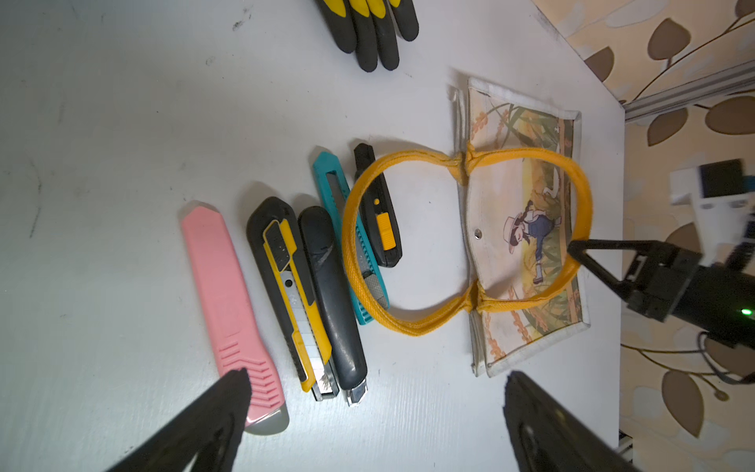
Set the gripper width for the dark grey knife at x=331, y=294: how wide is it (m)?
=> 0.028 m.
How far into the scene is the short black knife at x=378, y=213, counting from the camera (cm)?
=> 24.0 cm.
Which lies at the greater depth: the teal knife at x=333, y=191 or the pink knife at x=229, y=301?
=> The teal knife.
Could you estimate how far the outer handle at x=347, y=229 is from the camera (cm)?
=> 21.7 cm.
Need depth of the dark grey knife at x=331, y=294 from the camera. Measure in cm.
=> 21.0 cm.
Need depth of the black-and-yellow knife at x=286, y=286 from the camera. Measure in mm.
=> 192 mm.
